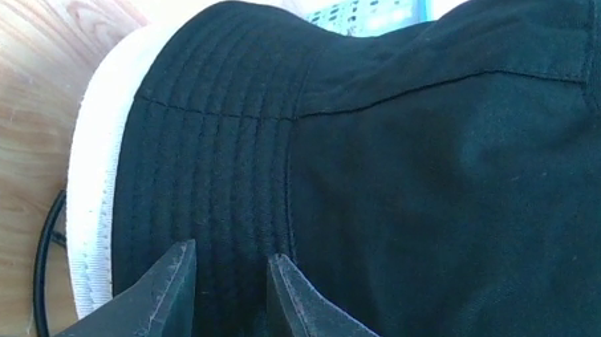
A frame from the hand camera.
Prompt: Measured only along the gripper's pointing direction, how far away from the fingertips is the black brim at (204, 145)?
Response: 3.5 centimetres

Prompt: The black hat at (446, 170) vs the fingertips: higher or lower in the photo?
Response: higher

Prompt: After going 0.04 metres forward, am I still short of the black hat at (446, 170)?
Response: no

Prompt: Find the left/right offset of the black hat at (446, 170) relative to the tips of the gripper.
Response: right by 6.0 centimetres

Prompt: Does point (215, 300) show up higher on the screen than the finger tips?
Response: no

